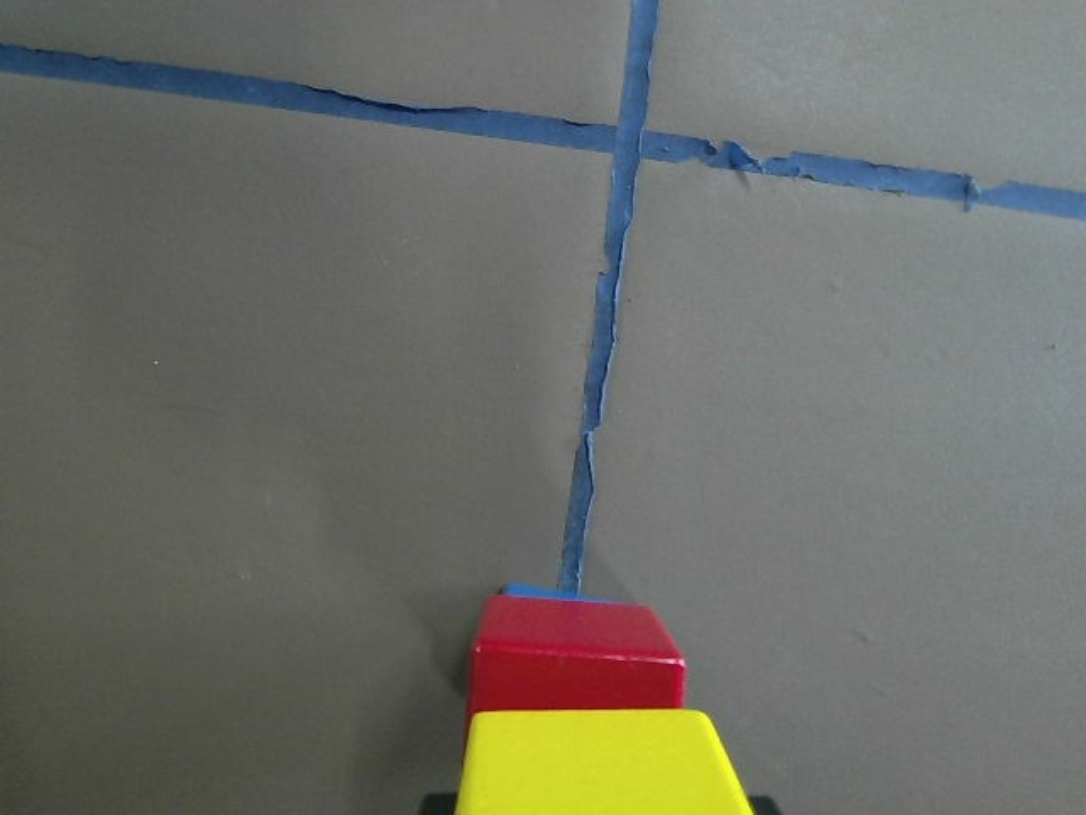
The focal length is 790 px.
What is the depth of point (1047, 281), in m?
0.287
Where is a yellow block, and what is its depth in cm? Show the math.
Location: (533, 763)
Edge pixels: (465, 762), (728, 762)
Apparent span = 728 - 465 = 263 px
Real span ≈ 4.8 cm
Depth = focal length * real span / apparent span = 790 * 4.8 / 263 = 14.4 cm
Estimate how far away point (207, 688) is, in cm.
27.8
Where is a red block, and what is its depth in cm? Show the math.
Location: (545, 654)
Edge pixels: (473, 659), (674, 644)
Apparent span = sqrt((674 - 473)^2 + (659 - 644)^2) = 202 px
Real span ≈ 5.0 cm
Depth = focal length * real span / apparent span = 790 * 5.0 / 202 = 19.6 cm
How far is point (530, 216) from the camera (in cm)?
28.2
